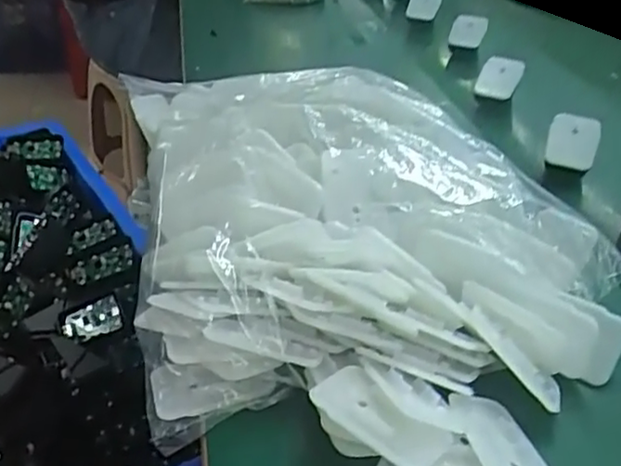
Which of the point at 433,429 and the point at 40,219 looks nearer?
the point at 433,429

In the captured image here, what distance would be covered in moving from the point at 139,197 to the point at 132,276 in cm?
89.3

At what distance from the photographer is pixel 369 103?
46.3 cm

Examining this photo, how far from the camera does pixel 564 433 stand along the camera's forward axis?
35.5cm

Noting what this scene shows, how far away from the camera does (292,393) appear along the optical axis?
0.362m

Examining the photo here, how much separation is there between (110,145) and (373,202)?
4.787 ft

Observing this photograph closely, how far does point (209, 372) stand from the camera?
37.2 centimetres

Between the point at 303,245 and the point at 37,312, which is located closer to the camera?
the point at 303,245

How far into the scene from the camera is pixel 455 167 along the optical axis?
423 millimetres

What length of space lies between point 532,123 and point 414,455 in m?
0.449

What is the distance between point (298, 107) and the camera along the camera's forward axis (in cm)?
47.1

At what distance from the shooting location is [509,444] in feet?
1.106

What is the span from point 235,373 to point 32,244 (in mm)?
375

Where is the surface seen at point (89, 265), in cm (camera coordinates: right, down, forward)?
(-22.0, 3.2, 65.2)

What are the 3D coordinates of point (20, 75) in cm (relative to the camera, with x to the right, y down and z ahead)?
(-83.6, -45.4, 188.9)

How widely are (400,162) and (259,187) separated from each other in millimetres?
90

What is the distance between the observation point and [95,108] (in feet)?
5.183

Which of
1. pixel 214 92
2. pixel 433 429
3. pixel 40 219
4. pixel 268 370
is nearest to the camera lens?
pixel 433 429

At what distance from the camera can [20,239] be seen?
66.5 cm

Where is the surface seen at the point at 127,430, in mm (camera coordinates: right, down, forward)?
(-160, 173, 575)

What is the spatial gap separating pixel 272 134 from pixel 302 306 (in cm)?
14.5

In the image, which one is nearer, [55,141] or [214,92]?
[214,92]

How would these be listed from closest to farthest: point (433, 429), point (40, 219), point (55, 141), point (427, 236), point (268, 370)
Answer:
point (433, 429)
point (268, 370)
point (427, 236)
point (40, 219)
point (55, 141)
